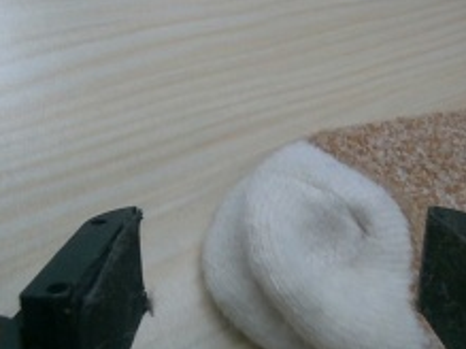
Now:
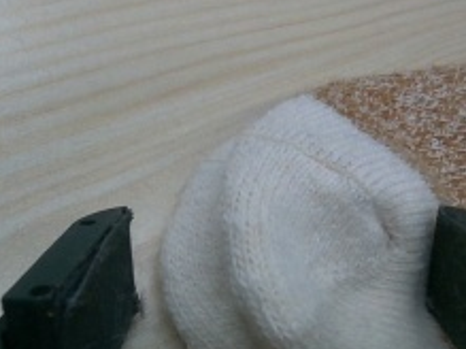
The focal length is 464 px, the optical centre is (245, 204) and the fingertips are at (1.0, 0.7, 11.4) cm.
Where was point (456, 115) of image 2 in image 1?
[414, 152]
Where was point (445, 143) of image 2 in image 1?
[407, 171]
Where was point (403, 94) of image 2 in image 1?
[374, 138]
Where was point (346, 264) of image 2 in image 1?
[333, 251]
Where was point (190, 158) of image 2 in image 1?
[220, 189]
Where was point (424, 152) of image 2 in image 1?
[391, 177]
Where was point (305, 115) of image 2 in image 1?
[299, 154]
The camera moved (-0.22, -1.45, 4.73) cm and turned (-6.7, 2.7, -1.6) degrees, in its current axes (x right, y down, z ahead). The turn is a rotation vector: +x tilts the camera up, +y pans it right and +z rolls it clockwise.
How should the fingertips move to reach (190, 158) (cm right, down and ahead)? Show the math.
In image 1: (220, 189)
Lens distortion: small
Without the rotation = (220, 189) rotated by (6.7, -2.7, 1.6) degrees = (199, 133)
Disparity in y = 133 - 158 = -25 px
Pixels from centre = 133 - 204 = -71 px
Depth = (focal length * move down - pixels from centre * move ahead) / disparity = (464 * (-1.45) - (-71) * 4.73) / (-25) = (-672.8 - (-335.83)) / (-25) = -336.97 / (-25) = 13.5 cm
Right of the camera = (x - centre x) * depth / focal length = (190 - 245) * 13.5 / 464 = -1.6 cm
Down from the camera = (y - centre y) * depth / focal length = (158 - 204) * 13.5 / 464 = -1.3 cm
Offset = (right, down, depth) - fingertips = (-1.6, -1.3, 13.5) - (1.0, 0.7, 11.4) = (-2.6, -2.0, 2.1) cm
Between the fingers? no
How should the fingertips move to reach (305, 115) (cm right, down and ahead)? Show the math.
In image 1: (299, 154)
Lens distortion: small
Without the rotation = (299, 154) rotated by (6.7, -2.7, 1.6) degrees = (280, 100)
Disparity in x = 280 - 305 = -25 px
Pixels from centre = 280 - 245 = 35 px
Depth = (focal length * move right - pixels from centre * move ahead) / disparity = (464 * (-0.22) - 35 * 4.73) / (-25) = (-102.08 - 165.55) / (-25) = -267.63 / (-25) = 10.7 cm
Right of the camera = (x - centre x) * depth / focal length = (305 - 245) * 10.7 / 464 = 1.4 cm
Down from the camera = (y - centre y) * depth / focal length = (115 - 204) * 10.7 / 464 = -2.1 cm
Offset = (right, down, depth) - fingertips = (1.4, -2.1, 10.7) - (1.0, 0.7, 11.4) = (0.4, -2.8, -0.7) cm
Between the fingers? no
